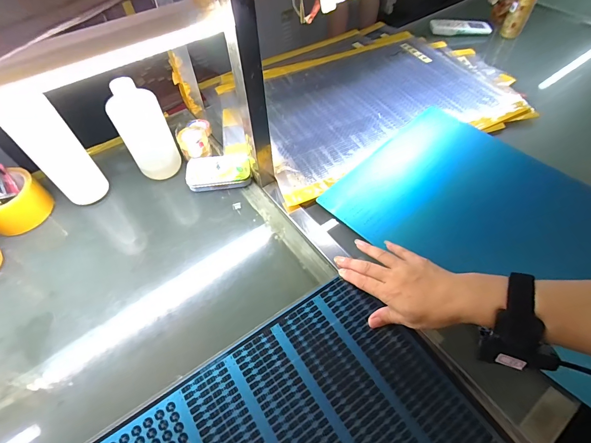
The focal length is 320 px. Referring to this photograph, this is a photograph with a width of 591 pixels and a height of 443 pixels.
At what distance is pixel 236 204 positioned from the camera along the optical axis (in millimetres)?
531

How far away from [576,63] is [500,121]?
824 millimetres

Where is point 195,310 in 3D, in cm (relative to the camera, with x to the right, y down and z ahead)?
(-13.6, 12.1, 43.3)

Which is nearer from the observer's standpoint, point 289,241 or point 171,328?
point 171,328

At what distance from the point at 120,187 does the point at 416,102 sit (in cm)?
60.2

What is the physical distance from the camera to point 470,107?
64.7 cm

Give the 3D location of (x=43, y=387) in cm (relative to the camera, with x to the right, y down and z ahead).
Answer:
(-30.1, 19.8, 37.8)

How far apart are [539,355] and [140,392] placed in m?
0.442

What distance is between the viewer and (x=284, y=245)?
489 mm

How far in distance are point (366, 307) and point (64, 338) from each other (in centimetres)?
39.8

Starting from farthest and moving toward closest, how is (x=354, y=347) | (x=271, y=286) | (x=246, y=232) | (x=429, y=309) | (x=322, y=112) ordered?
1. (x=322, y=112)
2. (x=246, y=232)
3. (x=271, y=286)
4. (x=354, y=347)
5. (x=429, y=309)

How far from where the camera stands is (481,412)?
13.99 inches

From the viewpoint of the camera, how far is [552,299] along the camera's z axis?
0.277 m

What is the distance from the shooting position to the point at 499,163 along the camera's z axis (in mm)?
584

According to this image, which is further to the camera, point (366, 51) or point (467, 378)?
point (366, 51)

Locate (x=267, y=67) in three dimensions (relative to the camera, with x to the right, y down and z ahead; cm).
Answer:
(-6.7, -37.2, 76.8)

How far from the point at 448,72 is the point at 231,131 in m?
0.504

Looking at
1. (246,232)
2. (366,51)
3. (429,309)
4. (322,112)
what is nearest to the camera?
(429,309)

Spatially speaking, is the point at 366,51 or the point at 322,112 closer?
the point at 322,112

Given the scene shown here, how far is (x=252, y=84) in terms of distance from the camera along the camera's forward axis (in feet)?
1.329

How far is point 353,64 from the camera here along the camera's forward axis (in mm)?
767

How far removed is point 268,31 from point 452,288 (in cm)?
162.9

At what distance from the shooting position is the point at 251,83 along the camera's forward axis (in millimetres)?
404
